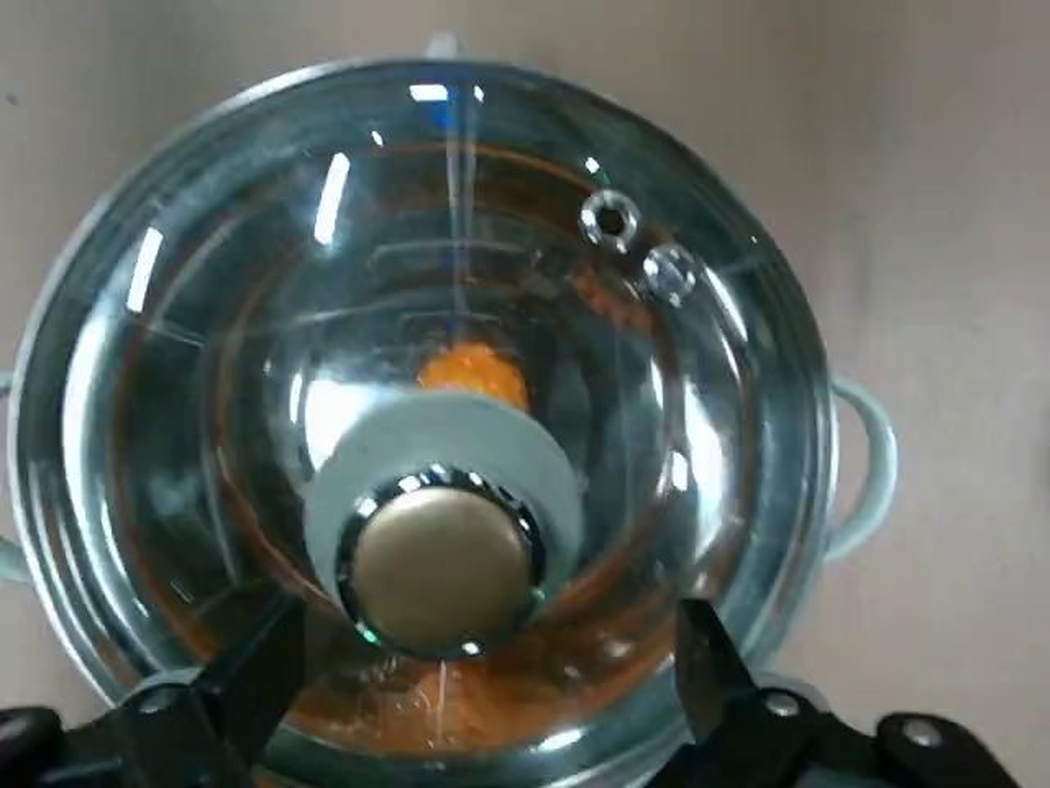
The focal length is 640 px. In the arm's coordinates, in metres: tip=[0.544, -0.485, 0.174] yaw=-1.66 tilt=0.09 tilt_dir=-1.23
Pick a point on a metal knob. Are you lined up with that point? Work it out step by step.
Metal knob: pixel (438, 565)
Spot straight below the gripper: (494, 609)
Error right in the picture ≈ -0.011 m
Error up in the picture ≈ 0.021 m
Picture right, in the arm's axes = (cos(yaw), sin(yaw)) = (cos(-1.66), sin(-1.66)) = (-0.089, -0.996)
Picture up, in the arm's axes = (-sin(yaw), cos(yaw)) = (0.996, -0.089)
Move = error right × picture right + error up × picture up = -0.011 × (-0.089, -0.996) + 0.021 × (0.996, -0.089) = (0.022, 0.009) m
Goal = tip + move = (0.544, -0.485) + (0.022, 0.009) = (0.566, -0.476) m
Length of the move = √(0.022² + 0.009²) = 0.024 m
Lined up (within 0.02 m)? 0.024 ≥ 0.02, so no
